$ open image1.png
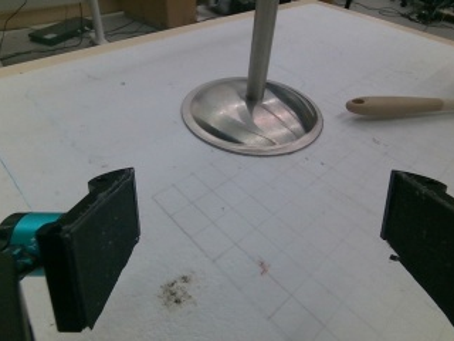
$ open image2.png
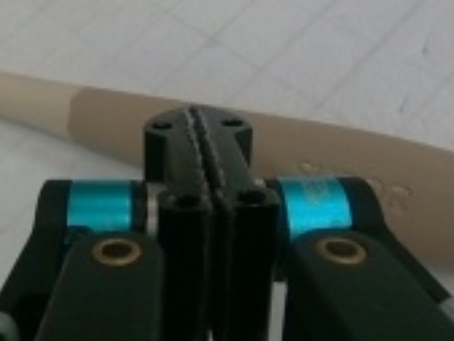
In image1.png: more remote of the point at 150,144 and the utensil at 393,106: utensil at 393,106
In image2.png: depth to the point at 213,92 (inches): 6.4
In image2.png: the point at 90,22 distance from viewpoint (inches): 7.2
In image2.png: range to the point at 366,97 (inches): 6.1
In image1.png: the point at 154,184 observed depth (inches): 9.7
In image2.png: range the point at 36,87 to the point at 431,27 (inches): 4.3
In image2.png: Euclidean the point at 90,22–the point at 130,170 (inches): 2.4
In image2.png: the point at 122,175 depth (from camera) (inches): 6.0
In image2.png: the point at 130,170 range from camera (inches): 6.0
